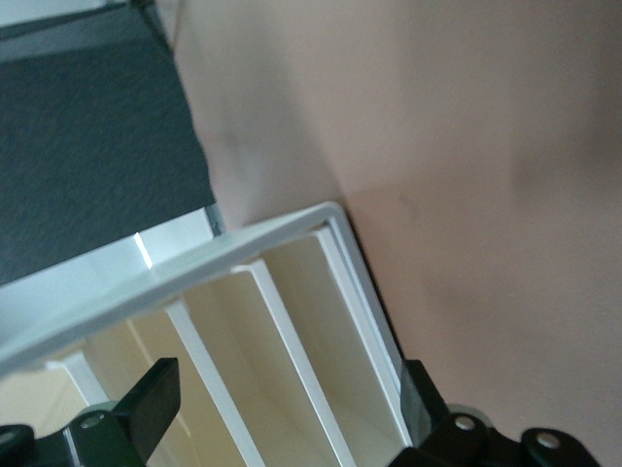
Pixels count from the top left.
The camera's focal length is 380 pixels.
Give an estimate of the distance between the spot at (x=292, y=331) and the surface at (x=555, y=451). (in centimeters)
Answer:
23 cm
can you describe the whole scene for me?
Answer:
a pale container or rack with several white dividers sits at the lower left, next to a plain pinkish-beige surface that fills the right side. a dark grey, fabric-like panel is at the upper left, and two black gripper fingers poke in from the bottom edge.
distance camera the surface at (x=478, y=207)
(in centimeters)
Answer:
21 cm
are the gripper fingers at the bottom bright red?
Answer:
no, the gripper fingers are black.
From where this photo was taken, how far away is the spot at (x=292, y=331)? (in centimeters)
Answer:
31 cm
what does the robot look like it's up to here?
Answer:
it seems to be moving its open gripper toward or over a white slotted rack or bin, though the exact task isn't clear.
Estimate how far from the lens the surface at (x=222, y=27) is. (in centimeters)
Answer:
40 cm
